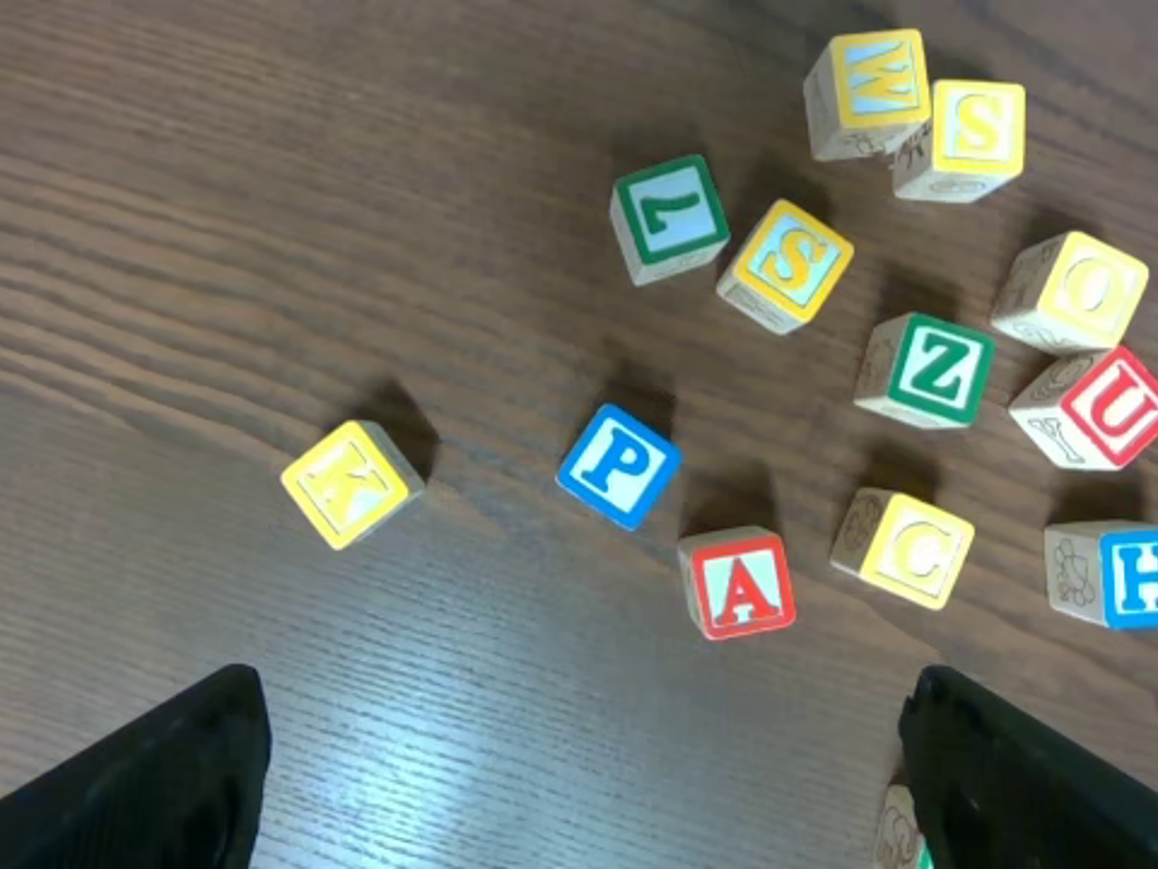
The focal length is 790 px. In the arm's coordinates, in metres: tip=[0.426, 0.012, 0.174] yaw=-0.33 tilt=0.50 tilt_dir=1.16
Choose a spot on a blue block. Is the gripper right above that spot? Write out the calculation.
Blue block: at (626, 459)
Where the gripper would land: (554, 554)
Gap right in the picture ≈ 0.022 m
Gap up in the picture ≈ 0.033 m
Picture right, in the arm's axes = (cos(yaw), sin(yaw)) = (cos(-0.33), sin(-0.33)) = (0.946, -0.324)
Picture up, in the arm's axes = (-sin(yaw), cos(yaw)) = (0.324, 0.946)
Move = gap right × picture right + gap up × picture up = 0.022 × (0.946, -0.324) + 0.033 × (0.324, 0.946) = (0.032, 0.024) m
New position = tip + move = (0.426, 0.012) + (0.032, 0.024) = (0.458, 0.036) m
Length of the move = √(0.032² + 0.024²) = 0.040 m
Lined up (within 0.02 m)? 0.040 ≥ 0.02, so no
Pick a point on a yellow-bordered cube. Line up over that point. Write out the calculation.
Yellow-bordered cube: at (351, 481)
Where the gripper would land: (554, 554)
Gap right in the picture ≈ -0.064 m
Gap up in the picture ≈ 0.026 m
Picture right, in the arm's axes = (cos(yaw), sin(yaw)) = (cos(-0.33), sin(-0.33)) = (0.946, -0.324)
Picture up, in the arm's axes = (-sin(yaw), cos(yaw)) = (0.324, 0.946)
Move = gap right × picture right + gap up × picture up = -0.064 × (0.946, -0.324) + 0.026 × (0.324, 0.946) = (-0.052, 0.045) m
New position = tip + move = (0.426, 0.012) + (-0.052, 0.045) = (0.374, 0.057) m
Length of the move = √((-0.052)² + 0.045²) = 0.069 m
Lined up before moving (within 0.02 m)? 0.069 ≥ 0.02, so no
